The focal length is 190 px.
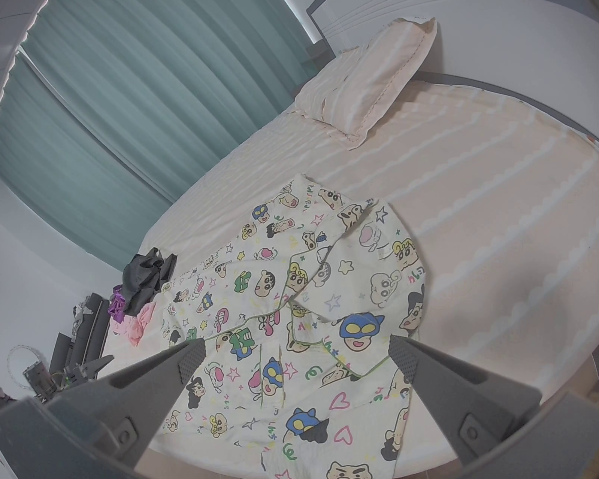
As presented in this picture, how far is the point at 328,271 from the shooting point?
0.279 metres

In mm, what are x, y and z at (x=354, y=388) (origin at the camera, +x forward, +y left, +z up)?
(166, -59, -154)

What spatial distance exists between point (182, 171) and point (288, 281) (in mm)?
1683

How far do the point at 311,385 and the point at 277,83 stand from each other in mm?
1705

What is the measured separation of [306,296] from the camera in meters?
0.278

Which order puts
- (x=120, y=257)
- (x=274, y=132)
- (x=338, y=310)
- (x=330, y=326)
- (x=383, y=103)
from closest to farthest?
(x=330, y=326)
(x=338, y=310)
(x=383, y=103)
(x=274, y=132)
(x=120, y=257)

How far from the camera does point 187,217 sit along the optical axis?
0.875m

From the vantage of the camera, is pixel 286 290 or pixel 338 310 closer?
pixel 338 310

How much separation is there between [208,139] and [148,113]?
543 millimetres

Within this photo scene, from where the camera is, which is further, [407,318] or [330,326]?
[330,326]

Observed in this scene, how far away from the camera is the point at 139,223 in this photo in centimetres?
167.9

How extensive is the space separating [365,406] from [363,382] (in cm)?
2.5

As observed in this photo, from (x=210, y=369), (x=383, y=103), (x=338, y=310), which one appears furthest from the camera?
(x=383, y=103)

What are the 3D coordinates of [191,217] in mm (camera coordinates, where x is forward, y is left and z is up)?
(832, 506, 109)

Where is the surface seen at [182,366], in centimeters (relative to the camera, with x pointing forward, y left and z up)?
(6.4, 4.9, -5.4)

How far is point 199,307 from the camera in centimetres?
39.4

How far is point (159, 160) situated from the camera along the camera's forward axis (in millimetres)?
1352

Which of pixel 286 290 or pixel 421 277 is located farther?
pixel 286 290

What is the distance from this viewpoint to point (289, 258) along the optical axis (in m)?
0.326

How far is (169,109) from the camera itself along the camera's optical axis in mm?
1123

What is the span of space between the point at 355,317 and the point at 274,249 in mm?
213

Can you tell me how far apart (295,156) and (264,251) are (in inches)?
13.38

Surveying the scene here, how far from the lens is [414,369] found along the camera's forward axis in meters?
0.064
